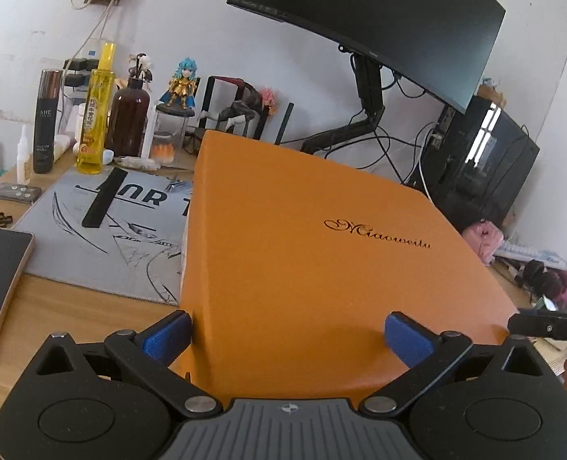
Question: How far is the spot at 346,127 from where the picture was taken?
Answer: Roughly 32.3 in from the viewpoint.

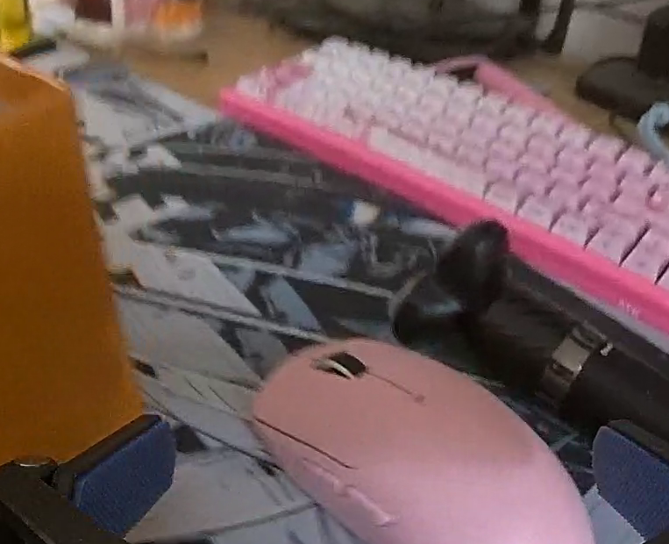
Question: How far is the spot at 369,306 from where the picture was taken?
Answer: Roughly 11.4 in from the viewpoint.

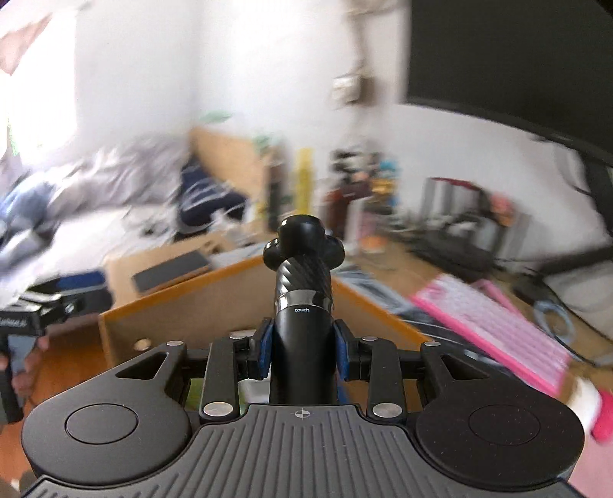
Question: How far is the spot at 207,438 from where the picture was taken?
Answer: Roughly 1.9 in from the viewpoint.

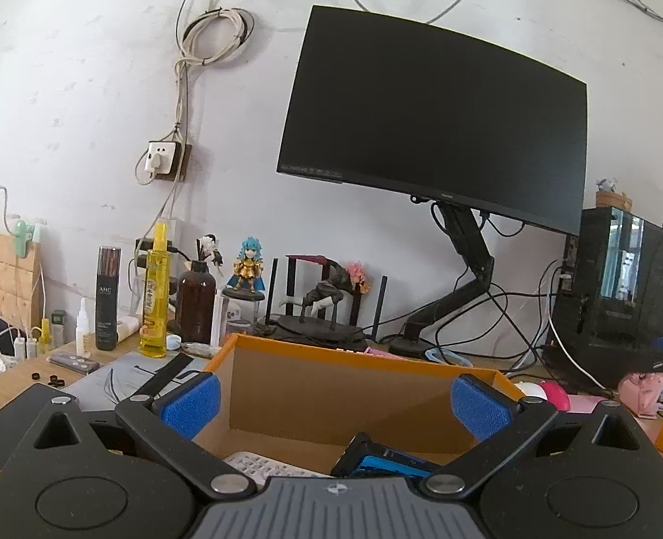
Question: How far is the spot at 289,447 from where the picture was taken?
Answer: Roughly 13.9 in from the viewpoint.

